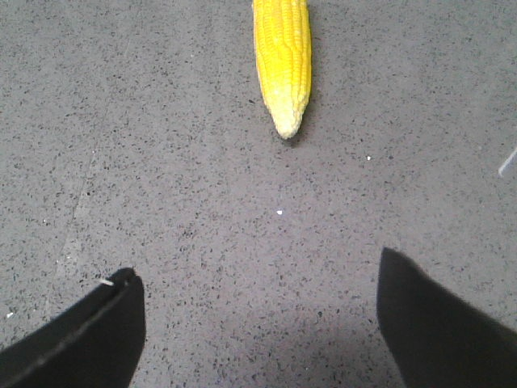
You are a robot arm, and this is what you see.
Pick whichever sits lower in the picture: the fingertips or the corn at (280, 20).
the fingertips
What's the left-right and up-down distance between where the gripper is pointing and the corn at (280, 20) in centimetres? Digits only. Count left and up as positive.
[-1.6, 8.2]
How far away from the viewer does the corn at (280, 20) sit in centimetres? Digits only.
33.8
